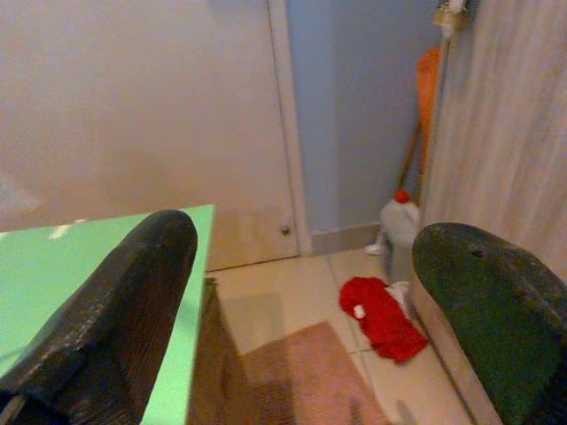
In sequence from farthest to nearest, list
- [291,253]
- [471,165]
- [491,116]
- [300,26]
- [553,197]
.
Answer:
[291,253] > [300,26] > [471,165] > [491,116] > [553,197]

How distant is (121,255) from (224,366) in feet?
1.477

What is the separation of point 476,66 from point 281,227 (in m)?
0.723

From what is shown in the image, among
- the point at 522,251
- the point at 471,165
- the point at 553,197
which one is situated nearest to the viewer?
the point at 522,251

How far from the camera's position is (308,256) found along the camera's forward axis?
3.825ft

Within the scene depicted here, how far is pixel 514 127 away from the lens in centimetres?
45.4

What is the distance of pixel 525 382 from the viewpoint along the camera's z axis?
2.61 inches

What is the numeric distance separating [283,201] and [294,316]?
0.333m

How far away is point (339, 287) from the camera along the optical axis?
1055mm

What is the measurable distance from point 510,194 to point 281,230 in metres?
0.725

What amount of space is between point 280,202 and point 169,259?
3.249 ft

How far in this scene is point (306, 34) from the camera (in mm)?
833

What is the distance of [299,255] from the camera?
1.188 metres

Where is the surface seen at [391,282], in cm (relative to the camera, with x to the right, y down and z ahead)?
(30.1, 20.1, 98.4)

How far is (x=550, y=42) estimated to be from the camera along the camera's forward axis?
0.386m

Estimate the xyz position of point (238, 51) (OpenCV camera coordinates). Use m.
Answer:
(-0.102, -0.376, 0.845)

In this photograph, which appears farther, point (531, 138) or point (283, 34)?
point (283, 34)

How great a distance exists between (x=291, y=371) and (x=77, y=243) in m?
0.602

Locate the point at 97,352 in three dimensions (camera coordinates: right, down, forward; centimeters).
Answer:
(-2.9, 2.2, 5.6)

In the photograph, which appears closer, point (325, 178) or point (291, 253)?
point (325, 178)

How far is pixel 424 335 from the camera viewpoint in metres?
0.891

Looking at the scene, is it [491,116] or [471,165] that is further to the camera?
[471,165]

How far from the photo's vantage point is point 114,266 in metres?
0.069
